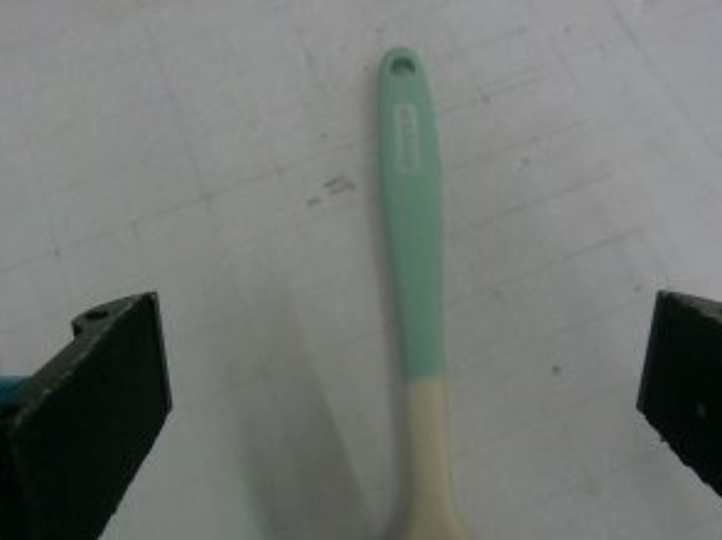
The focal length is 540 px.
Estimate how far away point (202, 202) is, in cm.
16.5
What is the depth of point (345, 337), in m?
0.15
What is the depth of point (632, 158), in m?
0.17
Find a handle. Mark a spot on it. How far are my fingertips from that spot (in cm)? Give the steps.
Where the fingertips would meet: at (387, 325), depth ≈ 11.2 cm
Handle: at (408, 163), depth ≈ 16.6 cm
Ahead = object depth - fingertip depth = 16.6 - 11.2 = 5.4 cm
Right of the fingertips ≈ 1.1 cm
Down from the fingertips ≈ -4.7 cm
Straight-line distance = sqrt(ahead^2 + right^2 + down^2) = sqrt(5.4^2 + 1.1^2 + (-4.7)^2) = 7.2 cm
